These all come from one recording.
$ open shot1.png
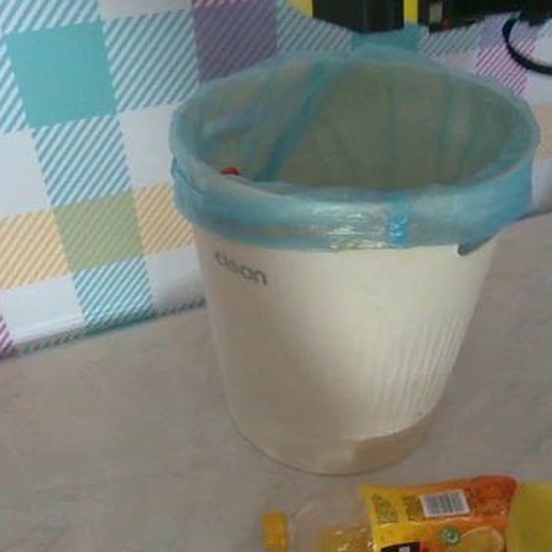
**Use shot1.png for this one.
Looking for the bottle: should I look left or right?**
Right.

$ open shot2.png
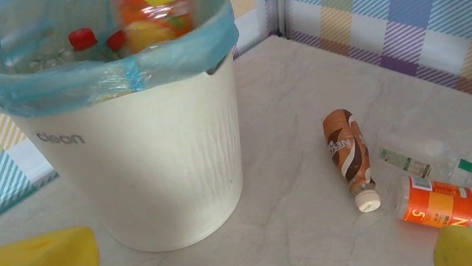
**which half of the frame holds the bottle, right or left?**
Right.

